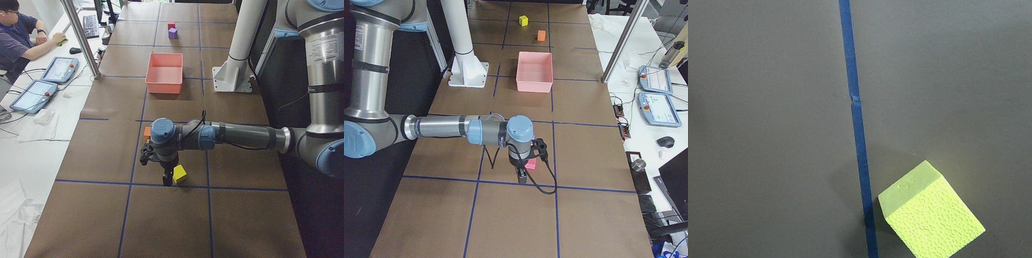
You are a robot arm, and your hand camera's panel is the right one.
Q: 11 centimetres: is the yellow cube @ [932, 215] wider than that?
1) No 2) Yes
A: 1) No
